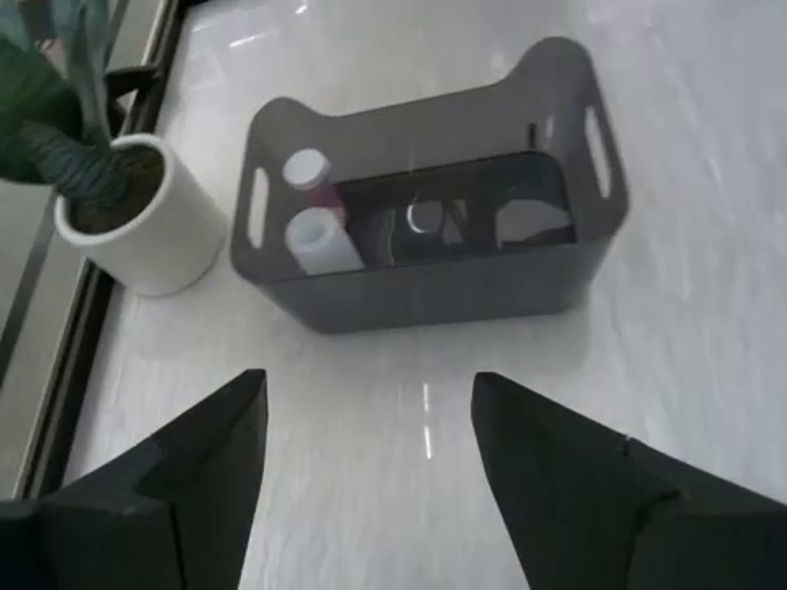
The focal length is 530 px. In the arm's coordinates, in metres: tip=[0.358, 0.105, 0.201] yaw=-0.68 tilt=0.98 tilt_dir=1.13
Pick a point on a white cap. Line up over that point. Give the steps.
White cap: at (307, 166)
Going straight down, the gripper lands at: (477, 546)
Error right in the image ~ -0.061 m
Error up in the image ~ 0.201 m
Image right, in the arm's axes = (cos(yaw), sin(yaw)) = (cos(-0.68), sin(-0.68)) = (0.778, -0.629)
Image up, in the arm's axes = (-sin(yaw), cos(yaw)) = (0.629, 0.778)
Move = error right * image right + error up * image up = -0.061 * (0.778, -0.629) + 0.201 * (0.629, 0.778) = (0.079, 0.195) m
New position = tip + move = (0.358, 0.105) + (0.079, 0.195) = (0.437, 0.300) m
Length of the move = sqrt(0.079**2 + 0.195**2) = 0.210 m
Lined up before the move (within 0.02 m)? 0.210 >= 0.02, so no
